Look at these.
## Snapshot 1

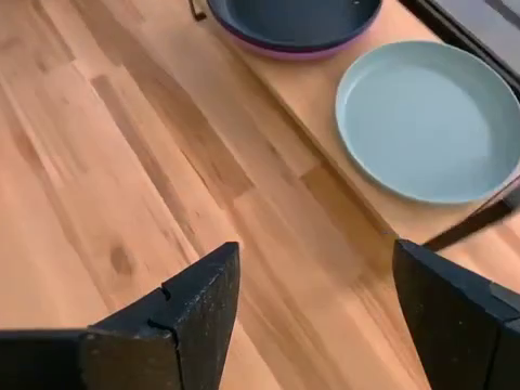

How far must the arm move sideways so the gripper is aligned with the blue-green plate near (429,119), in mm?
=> right 136 mm
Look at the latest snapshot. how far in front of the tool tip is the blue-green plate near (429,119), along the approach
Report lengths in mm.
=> 268 mm
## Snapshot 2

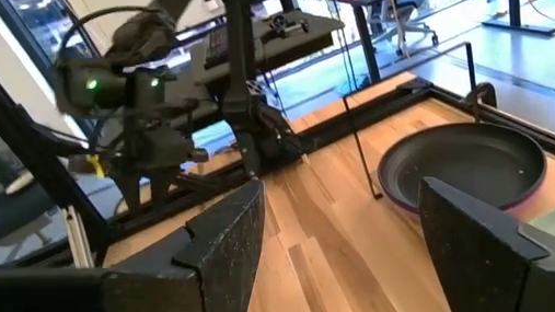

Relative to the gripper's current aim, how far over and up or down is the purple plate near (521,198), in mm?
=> right 209 mm and down 137 mm
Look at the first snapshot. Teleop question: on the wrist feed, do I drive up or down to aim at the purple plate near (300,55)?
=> up
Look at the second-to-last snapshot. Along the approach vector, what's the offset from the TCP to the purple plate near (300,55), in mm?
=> 301 mm
